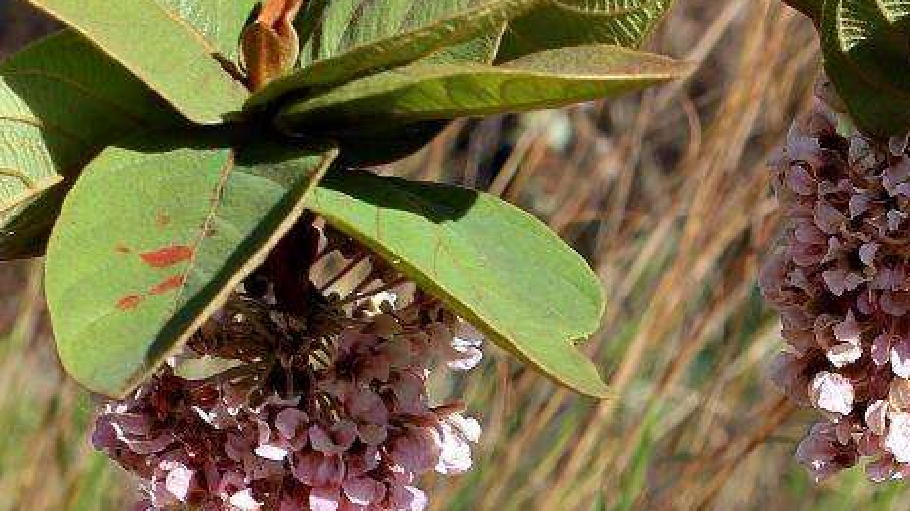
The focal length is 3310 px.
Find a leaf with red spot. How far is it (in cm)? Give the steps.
Pixel: (163, 248)
Opposite edges: (57, 340), (327, 149)
Size in pixels = sqrt((327 - 57)**2 + (340 - 149)**2) = 331 px
True size ~ 5.5 cm
Distance from the camera = focal length * true size / size in pixels = 3310 * 5.5 / 331 = 55.0 cm
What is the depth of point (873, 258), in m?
0.594
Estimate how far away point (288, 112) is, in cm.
57.9
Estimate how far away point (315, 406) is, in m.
0.597
